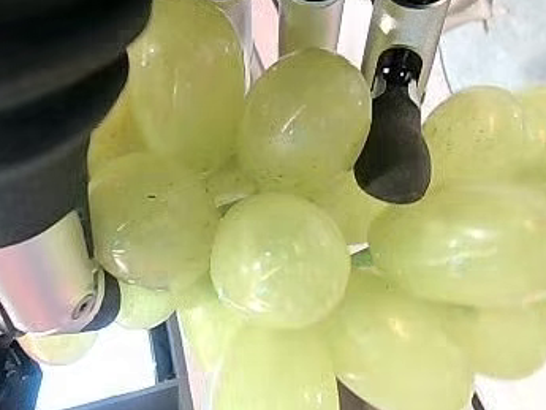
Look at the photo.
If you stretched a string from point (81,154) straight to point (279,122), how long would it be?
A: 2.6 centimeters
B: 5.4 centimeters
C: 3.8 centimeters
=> C
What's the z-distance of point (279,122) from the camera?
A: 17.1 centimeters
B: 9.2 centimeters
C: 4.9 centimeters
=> B
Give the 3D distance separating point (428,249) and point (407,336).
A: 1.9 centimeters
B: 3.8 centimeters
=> A
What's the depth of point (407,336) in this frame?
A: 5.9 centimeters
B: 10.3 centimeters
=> B
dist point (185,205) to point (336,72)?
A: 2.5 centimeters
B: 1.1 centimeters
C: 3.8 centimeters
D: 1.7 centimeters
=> C
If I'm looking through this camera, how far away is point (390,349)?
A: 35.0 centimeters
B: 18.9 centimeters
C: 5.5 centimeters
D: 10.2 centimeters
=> D
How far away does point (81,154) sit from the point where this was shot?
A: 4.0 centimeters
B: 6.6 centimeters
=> B
